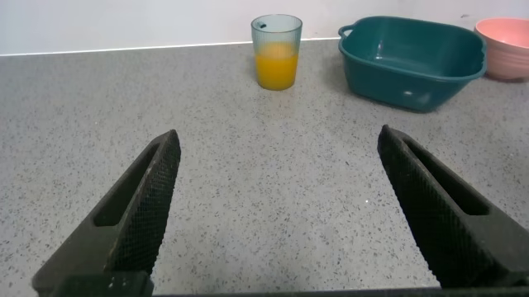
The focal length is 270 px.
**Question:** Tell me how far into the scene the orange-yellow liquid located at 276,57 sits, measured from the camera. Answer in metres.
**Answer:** 0.440 metres.

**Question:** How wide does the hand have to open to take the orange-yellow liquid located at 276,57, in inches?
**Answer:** 2.7 inches.

